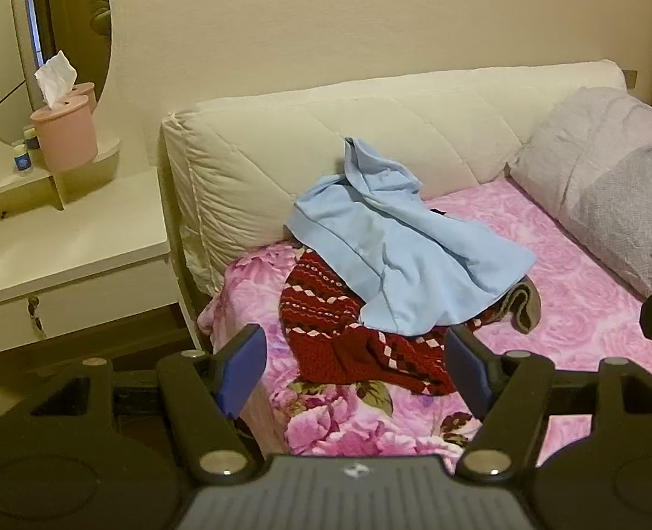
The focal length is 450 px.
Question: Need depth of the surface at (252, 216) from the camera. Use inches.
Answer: about 38.2 in

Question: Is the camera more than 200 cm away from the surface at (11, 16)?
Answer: no

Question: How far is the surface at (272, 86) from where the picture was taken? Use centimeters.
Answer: about 115.9 cm

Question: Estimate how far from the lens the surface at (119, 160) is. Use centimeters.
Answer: about 126.8 cm

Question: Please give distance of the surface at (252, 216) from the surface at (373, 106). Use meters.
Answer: about 0.357 m

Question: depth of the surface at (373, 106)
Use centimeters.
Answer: about 95.9 cm

